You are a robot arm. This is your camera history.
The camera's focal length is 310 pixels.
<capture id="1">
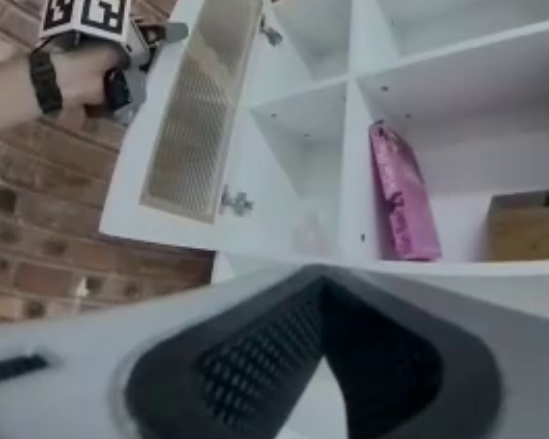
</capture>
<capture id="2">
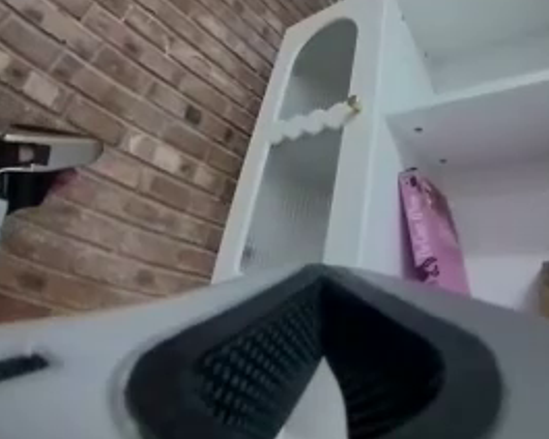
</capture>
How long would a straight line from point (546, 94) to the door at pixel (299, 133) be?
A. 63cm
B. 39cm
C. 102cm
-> B. 39cm
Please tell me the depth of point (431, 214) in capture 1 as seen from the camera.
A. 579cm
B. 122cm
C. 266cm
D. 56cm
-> D. 56cm
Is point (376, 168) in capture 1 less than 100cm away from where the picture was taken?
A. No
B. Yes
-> B. Yes
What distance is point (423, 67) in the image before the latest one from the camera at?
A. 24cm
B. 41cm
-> B. 41cm
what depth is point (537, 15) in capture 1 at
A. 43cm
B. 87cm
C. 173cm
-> A. 43cm
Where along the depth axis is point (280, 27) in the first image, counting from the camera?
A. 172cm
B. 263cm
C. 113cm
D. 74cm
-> D. 74cm
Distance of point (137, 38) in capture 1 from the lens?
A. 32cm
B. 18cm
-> A. 32cm
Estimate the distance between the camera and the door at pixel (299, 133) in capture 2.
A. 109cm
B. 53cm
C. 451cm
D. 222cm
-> B. 53cm
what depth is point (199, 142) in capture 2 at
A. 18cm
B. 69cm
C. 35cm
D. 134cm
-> B. 69cm
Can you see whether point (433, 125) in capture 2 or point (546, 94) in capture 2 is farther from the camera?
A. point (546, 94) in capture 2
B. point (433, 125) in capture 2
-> B. point (433, 125) in capture 2
